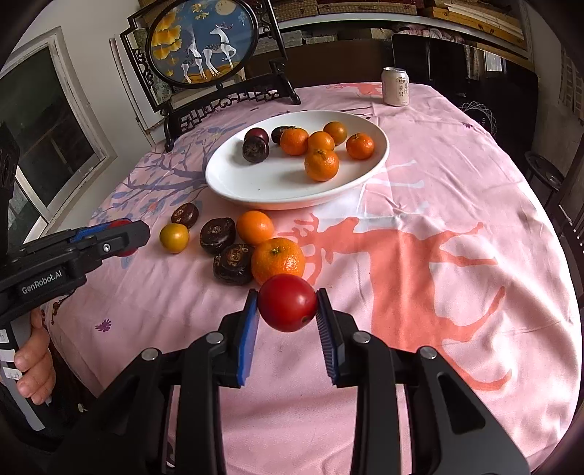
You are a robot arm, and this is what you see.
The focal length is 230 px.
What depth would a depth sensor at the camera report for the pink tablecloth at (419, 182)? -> 23.4 centimetres
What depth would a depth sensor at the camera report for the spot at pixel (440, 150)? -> 26.4 centimetres
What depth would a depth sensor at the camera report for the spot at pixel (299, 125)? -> 36.4 centimetres
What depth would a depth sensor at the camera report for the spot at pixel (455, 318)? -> 13.4 centimetres
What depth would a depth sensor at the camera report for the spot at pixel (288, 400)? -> 12.8 centimetres
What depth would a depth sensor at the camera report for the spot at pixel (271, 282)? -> 11.3 centimetres
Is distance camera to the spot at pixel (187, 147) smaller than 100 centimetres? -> yes
